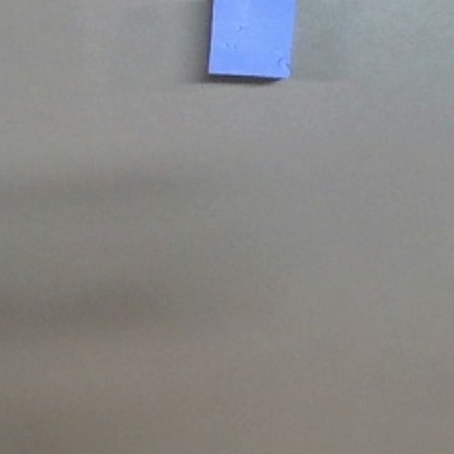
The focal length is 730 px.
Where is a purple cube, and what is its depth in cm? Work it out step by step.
Position in the image: (253, 17)
Edges: (211, 30), (292, 35)
Apparent size = sqrt((292 - 211)**2 + (35 - 30)**2) = 81 px
Real size ~ 5.9 cm
Depth = focal length * real size / apparent size = 730 * 5.9 / 81 = 53.2 cm
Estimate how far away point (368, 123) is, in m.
0.600
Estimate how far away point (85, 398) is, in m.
0.665
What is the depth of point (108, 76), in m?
0.599
